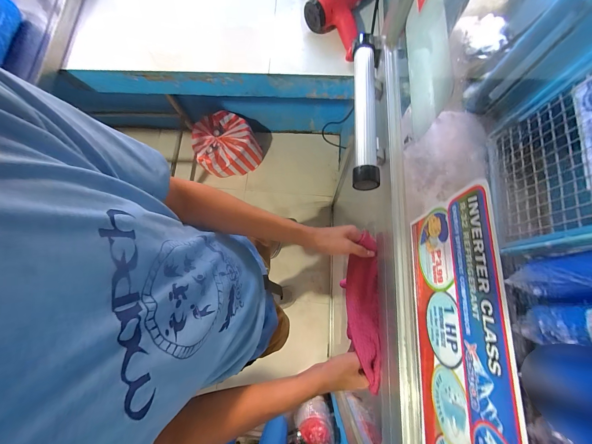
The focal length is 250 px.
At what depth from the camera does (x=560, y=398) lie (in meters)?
1.04

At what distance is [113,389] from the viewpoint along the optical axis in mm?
186

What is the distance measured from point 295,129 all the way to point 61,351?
1.58 m

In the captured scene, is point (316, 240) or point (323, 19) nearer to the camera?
point (316, 240)

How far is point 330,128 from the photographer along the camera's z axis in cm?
153.3

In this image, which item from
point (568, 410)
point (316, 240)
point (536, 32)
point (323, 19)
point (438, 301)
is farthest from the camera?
point (536, 32)

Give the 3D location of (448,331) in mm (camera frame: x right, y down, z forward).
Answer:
(149, 108, 247)

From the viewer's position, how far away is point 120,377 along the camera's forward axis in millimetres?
192

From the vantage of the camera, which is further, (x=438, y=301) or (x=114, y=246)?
(x=438, y=301)

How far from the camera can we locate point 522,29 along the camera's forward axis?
1.46m

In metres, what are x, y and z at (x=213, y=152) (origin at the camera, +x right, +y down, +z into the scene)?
(-0.424, -0.361, 1.305)

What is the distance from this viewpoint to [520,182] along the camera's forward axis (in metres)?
1.30

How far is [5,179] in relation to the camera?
159mm

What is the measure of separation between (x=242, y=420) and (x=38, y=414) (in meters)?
0.28

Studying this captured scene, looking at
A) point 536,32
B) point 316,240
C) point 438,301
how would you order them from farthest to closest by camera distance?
point 536,32 → point 316,240 → point 438,301

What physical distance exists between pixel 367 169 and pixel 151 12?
1.02m

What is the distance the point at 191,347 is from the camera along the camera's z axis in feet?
0.89

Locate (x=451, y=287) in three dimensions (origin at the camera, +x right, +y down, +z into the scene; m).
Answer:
(0.153, 0.065, 0.248)

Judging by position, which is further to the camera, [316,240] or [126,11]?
[126,11]

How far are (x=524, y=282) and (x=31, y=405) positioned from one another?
1.59 meters

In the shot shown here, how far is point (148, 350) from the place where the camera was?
0.723ft

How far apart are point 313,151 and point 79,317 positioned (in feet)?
4.86

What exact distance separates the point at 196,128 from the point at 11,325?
1406mm
